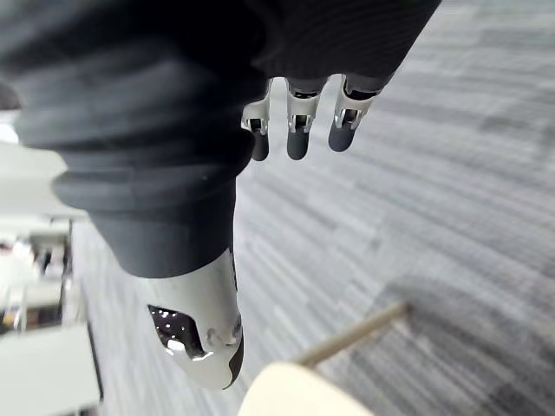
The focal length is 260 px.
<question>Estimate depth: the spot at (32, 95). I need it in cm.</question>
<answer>4.8cm</answer>
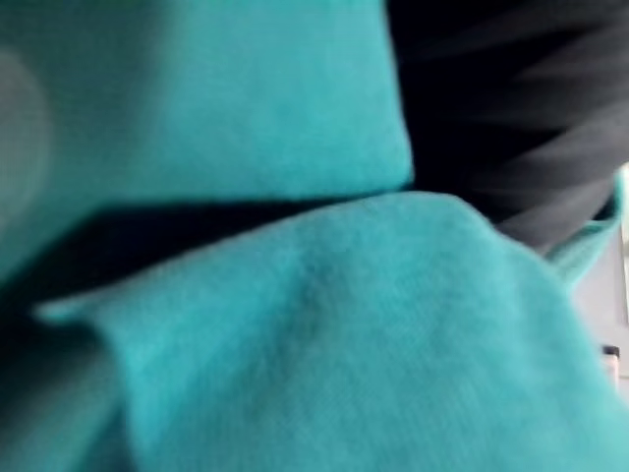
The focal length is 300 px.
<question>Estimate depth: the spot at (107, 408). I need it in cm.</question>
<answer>5.3cm</answer>
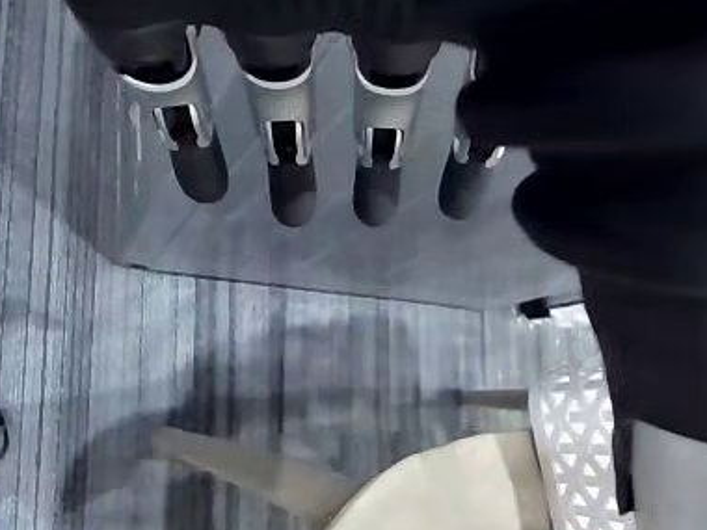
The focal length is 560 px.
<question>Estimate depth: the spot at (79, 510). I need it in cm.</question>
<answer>53.3cm</answer>
